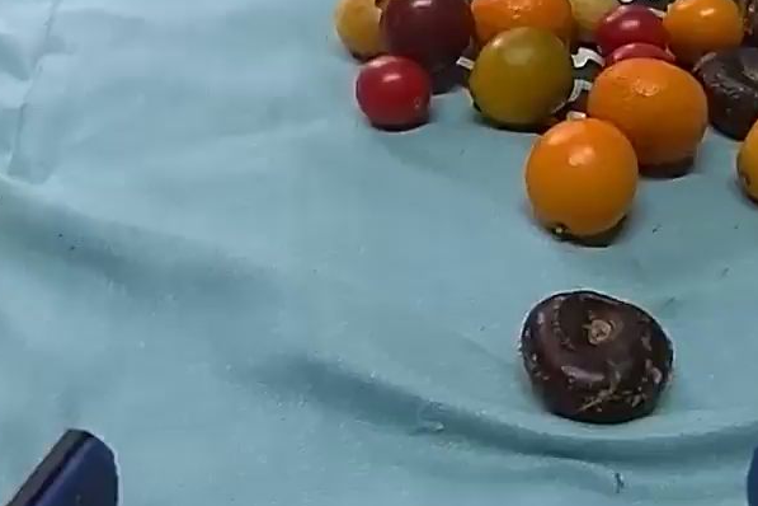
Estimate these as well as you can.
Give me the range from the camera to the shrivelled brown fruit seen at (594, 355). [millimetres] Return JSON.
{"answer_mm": 204}
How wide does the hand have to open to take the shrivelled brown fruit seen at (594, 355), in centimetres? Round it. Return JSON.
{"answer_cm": 4}
